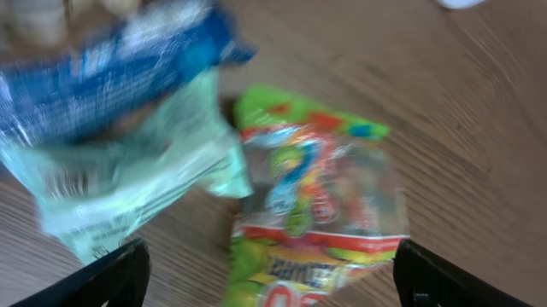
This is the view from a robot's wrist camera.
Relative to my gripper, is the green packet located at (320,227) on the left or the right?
right
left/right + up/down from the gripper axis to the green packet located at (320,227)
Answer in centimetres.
3 centimeters right, 4 centimeters down
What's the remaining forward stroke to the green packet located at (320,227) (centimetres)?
7 centimeters
